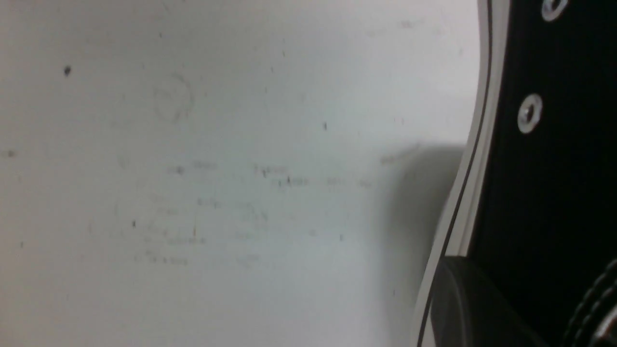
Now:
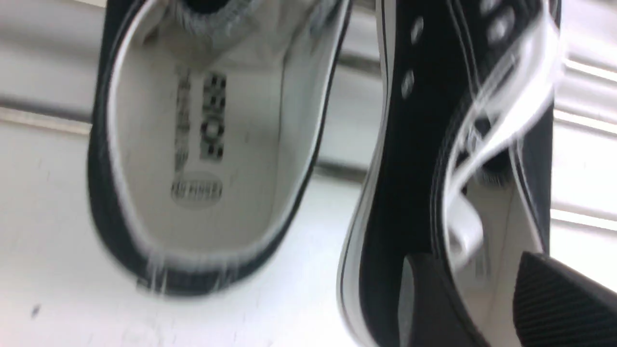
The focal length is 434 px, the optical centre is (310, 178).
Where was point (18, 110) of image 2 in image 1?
out of view
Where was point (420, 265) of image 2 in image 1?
on the gripper
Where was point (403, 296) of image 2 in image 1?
on the gripper
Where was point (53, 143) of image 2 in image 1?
out of view
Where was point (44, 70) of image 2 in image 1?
out of view
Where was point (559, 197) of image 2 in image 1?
out of view
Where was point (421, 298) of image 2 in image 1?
on the gripper
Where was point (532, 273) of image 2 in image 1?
on the gripper
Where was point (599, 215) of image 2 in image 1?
out of view
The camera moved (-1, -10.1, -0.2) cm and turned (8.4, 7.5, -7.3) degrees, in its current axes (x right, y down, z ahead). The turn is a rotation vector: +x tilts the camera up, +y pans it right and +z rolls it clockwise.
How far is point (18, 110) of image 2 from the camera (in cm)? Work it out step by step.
In image 1: out of view, so can't triangulate
Estimated depth: about 23.0 cm
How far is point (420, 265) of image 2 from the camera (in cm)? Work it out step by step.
In image 1: it moves with the camera, so can't triangulate
Estimated depth: about 10.5 cm
